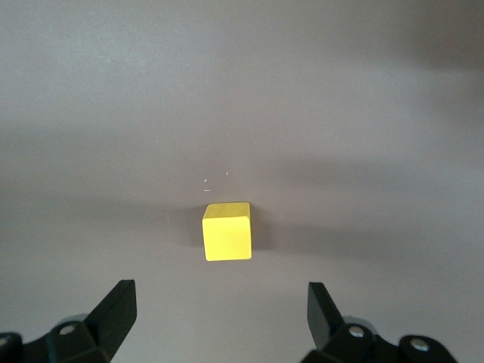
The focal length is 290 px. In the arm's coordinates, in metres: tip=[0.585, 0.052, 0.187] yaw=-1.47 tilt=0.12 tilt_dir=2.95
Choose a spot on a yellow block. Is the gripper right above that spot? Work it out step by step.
Yellow block: at (225, 222)
Spot straight below the gripper: (238, 197)
Gap right in the image ≈ -0.011 m
Gap up in the image ≈ -0.014 m
Image right, in the arm's axes = (cos(yaw), sin(yaw)) = (cos(-1.47), sin(-1.47)) = (0.101, -0.995)
Image up, in the arm's axes = (-sin(yaw), cos(yaw)) = (0.995, 0.101)
Move = gap right · image right + gap up · image up = -0.011 · (0.101, -0.995) + (-0.014) · (0.995, 0.101) = (-0.015, 0.010) m
New position = tip + move = (0.585, 0.052) + (-0.015, 0.010) = (0.570, 0.062) m
Length of the move = √((-0.015)² + 0.010²) = 0.018 m
Lined up (within 0.02 m)? 0.018 < 0.02, so yes
